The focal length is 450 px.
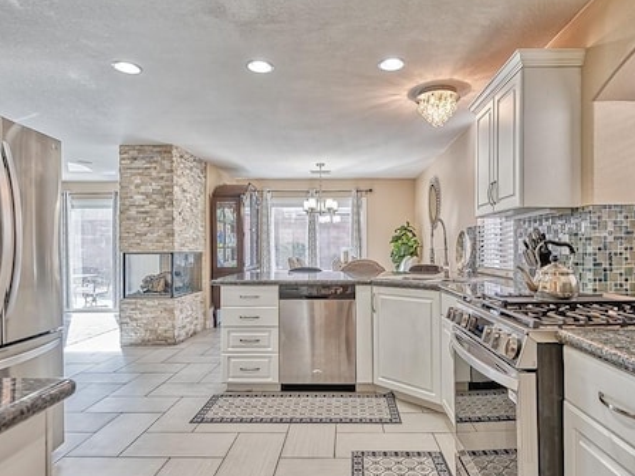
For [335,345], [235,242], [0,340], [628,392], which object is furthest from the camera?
[235,242]

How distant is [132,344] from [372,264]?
3.19 meters

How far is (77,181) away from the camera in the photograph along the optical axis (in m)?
8.46

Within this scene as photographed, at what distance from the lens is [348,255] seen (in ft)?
24.7

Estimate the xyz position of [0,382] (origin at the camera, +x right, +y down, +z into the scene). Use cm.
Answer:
(-62, 29, 89)

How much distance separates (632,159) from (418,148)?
3567mm

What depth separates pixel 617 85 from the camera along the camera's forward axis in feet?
6.90

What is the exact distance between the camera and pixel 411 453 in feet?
8.05

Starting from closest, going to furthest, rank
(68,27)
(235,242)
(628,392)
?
(628,392) < (68,27) < (235,242)

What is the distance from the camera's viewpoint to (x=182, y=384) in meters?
3.83

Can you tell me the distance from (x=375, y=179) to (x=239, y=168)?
2.51 metres

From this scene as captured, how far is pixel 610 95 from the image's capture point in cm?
216

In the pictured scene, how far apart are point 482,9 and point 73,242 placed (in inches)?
327

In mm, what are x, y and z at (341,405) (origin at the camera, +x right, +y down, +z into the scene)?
(180, 1231, 3227)

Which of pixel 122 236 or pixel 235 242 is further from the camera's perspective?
pixel 235 242

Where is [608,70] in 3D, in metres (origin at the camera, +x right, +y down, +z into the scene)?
(1.38, -0.79, 2.10)

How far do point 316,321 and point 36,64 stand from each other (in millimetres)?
2678

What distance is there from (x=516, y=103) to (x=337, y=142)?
3.08 metres

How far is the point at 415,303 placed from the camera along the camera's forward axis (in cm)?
312

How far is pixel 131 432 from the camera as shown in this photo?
112 inches

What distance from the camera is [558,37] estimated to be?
264cm

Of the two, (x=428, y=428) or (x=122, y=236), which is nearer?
(x=428, y=428)

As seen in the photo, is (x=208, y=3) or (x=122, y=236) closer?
(x=208, y=3)
